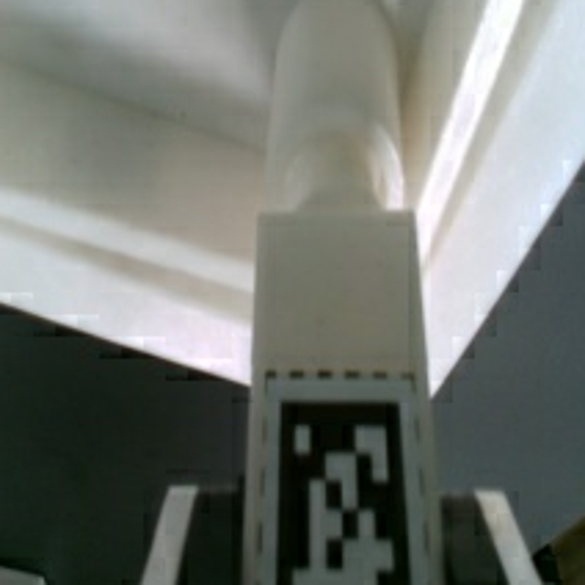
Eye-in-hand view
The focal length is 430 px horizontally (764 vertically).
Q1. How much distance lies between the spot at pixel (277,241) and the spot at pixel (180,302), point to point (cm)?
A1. Best guess: 5.7 cm.

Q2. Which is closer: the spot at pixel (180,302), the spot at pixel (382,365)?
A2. The spot at pixel (382,365) is closest.

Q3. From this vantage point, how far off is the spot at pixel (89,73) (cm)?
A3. 12.5 cm, roughly.

